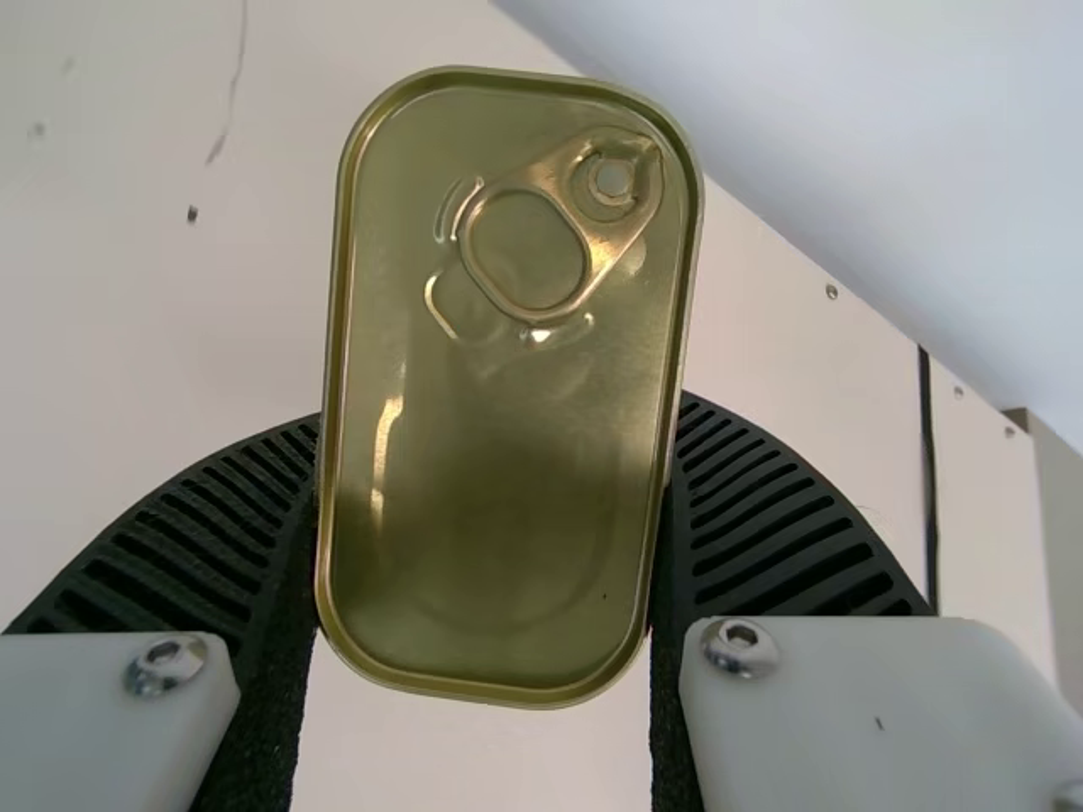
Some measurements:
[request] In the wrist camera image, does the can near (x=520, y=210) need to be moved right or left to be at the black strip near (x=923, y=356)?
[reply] Right
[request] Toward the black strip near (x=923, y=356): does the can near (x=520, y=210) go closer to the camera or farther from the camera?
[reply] Farther
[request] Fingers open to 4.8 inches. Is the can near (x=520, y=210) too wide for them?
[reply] No
